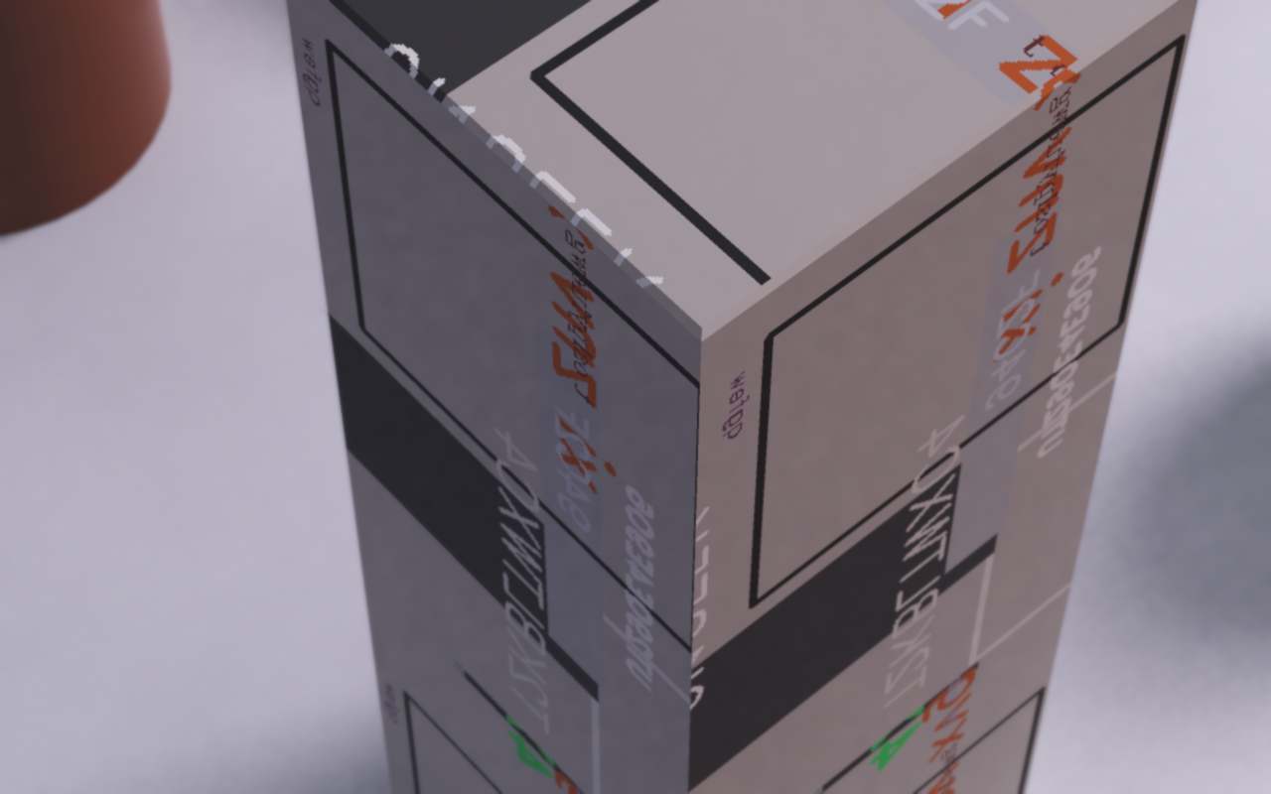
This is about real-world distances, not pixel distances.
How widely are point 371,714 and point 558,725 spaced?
108mm

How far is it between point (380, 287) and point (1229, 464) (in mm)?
217

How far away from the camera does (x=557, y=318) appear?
0.338 metres

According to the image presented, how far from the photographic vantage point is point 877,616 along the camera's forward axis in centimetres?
39.6

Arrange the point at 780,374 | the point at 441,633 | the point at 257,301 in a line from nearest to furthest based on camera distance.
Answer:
the point at 780,374 → the point at 441,633 → the point at 257,301

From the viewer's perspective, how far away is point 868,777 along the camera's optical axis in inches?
17.08

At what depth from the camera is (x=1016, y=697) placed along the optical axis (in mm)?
456

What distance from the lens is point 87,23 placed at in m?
0.545

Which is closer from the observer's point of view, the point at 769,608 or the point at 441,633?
the point at 769,608

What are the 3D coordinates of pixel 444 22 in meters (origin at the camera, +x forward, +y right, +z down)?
(0.335, -0.020, -0.040)

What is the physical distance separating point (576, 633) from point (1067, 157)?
0.089 m

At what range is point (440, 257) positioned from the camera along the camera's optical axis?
354 millimetres

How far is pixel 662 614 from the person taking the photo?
36.3cm

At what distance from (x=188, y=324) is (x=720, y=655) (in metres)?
0.217

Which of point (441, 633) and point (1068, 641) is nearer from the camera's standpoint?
point (441, 633)

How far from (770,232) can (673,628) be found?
62 mm

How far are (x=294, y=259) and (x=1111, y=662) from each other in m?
0.162

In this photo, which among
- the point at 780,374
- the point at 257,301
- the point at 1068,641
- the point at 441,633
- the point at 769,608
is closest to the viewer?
the point at 780,374

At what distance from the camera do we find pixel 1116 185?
1.178 ft

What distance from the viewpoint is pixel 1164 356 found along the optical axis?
1.830ft

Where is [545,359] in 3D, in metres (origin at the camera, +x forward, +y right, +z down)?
(0.347, -0.010, -0.004)

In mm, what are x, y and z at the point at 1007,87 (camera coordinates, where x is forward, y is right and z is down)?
(330, 39, -32)
